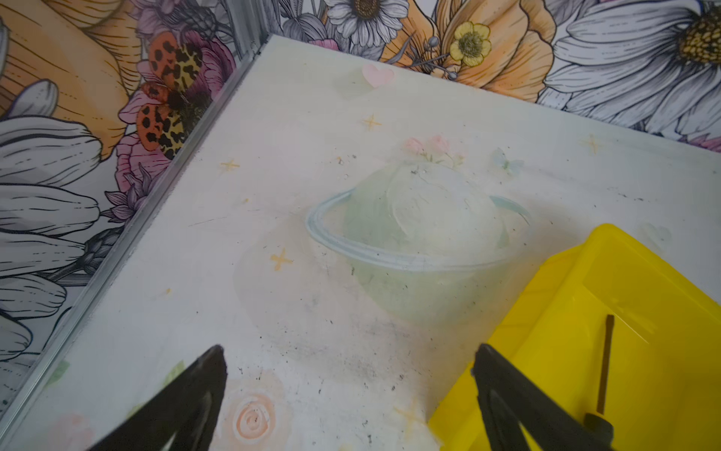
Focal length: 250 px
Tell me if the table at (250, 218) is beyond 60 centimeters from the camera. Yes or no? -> No.
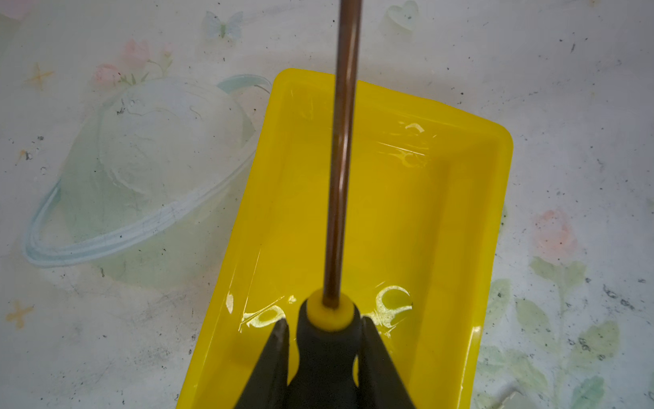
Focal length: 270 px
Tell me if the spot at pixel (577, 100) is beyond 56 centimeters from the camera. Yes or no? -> No.
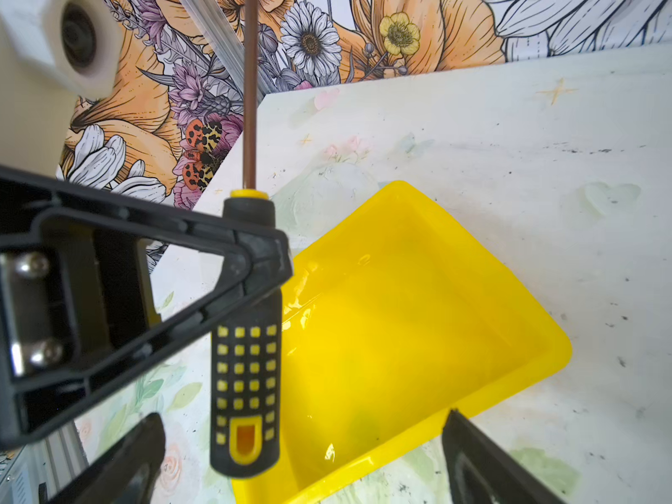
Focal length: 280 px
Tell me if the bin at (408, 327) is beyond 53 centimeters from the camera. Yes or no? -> No.
